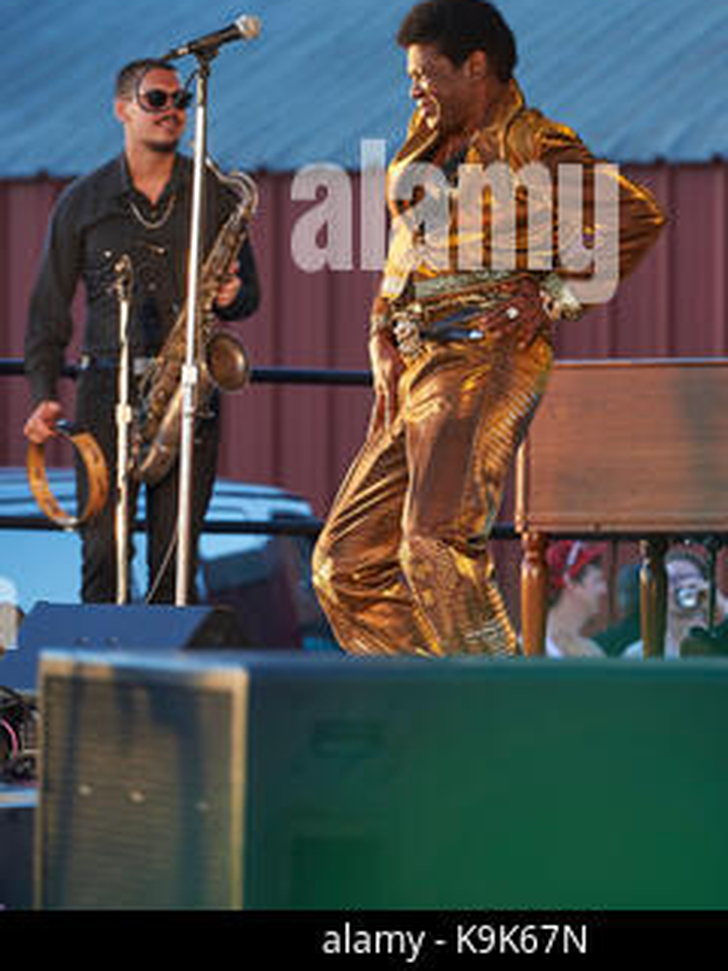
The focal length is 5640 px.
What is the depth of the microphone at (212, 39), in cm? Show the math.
Opposite edges: (168, 63), (259, 19)
Actual span across the view ≈ 25.1 cm
Span in pixels = √((259 - 168)² + (63 - 19)²) = 101 px
Depth = focal length · actual span / span in pixels = 5640 · 25.1 / 101 = 1401.6 cm
